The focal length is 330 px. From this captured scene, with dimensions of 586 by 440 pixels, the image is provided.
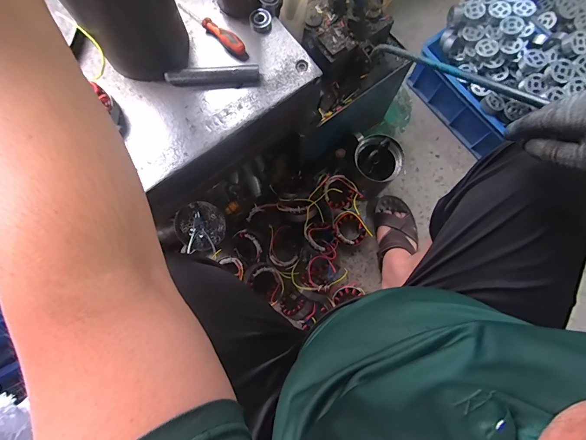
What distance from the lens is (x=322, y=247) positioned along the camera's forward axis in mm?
828

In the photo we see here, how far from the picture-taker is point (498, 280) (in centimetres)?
44.2

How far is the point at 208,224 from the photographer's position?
33.27 inches

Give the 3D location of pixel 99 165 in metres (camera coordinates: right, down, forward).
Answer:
(-0.112, -0.031, 0.189)

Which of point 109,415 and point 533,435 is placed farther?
point 533,435

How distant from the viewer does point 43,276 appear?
15.7 cm

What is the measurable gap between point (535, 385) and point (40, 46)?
0.420 meters

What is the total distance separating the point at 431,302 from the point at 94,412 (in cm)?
35.7

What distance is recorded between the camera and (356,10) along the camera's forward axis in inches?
23.18

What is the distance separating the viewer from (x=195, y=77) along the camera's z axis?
19.61 inches

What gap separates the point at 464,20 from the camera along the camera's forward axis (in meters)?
0.855

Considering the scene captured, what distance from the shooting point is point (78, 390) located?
154 millimetres

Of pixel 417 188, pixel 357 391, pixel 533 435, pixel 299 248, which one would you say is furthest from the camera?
pixel 417 188

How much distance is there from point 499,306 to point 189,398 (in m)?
0.441

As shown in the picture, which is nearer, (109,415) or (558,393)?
(109,415)

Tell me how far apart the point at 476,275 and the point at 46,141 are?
48.6 cm

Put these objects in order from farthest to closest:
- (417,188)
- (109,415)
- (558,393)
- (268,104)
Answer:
(417,188), (268,104), (558,393), (109,415)

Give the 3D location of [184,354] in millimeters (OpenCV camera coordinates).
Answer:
(-59, 74, 180)

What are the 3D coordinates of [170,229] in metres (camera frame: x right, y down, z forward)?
(-0.314, 0.025, 0.842)

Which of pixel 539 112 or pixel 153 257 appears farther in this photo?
pixel 539 112

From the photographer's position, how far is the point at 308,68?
520 mm

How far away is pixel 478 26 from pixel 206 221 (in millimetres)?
860

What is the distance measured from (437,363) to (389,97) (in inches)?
27.65
